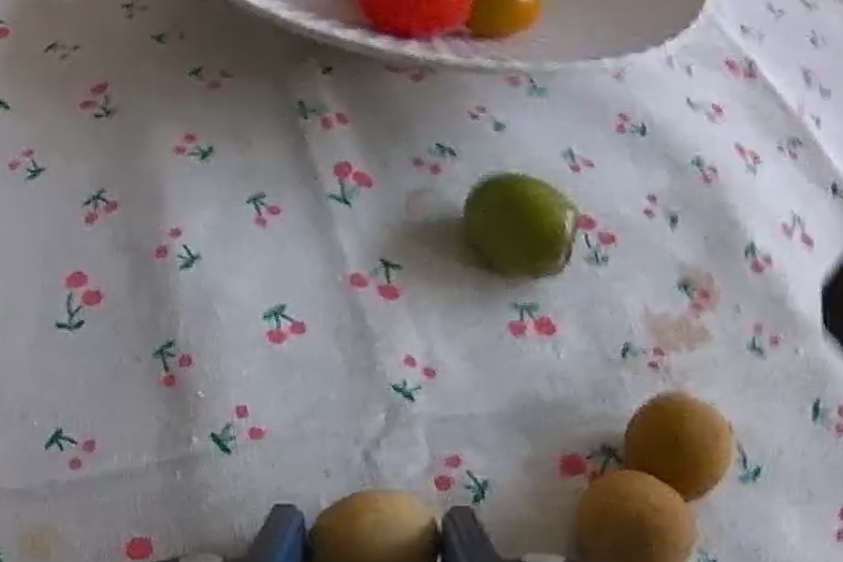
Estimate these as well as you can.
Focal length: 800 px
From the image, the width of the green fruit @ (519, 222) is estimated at 31 mm.
